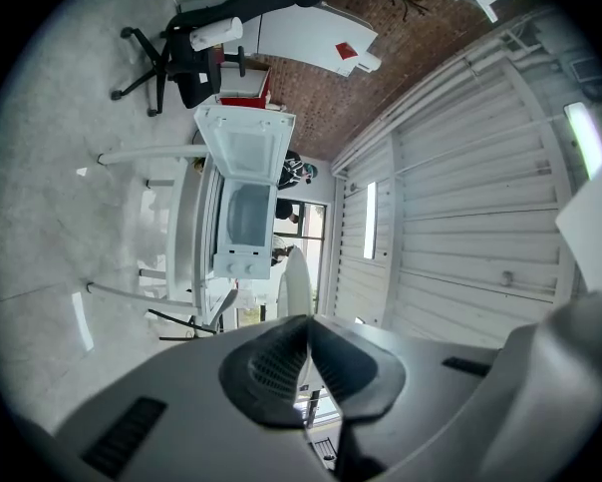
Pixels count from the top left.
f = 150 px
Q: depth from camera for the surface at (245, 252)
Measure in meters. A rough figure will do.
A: 0.59 meters
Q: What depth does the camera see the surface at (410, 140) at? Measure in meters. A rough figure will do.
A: 1.63 meters
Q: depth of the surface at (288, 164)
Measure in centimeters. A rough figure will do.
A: 165 centimeters
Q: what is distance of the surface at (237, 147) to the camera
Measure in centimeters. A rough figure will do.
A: 38 centimeters
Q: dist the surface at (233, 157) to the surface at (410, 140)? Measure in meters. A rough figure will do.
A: 2.47 meters
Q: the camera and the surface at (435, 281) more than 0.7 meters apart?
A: yes
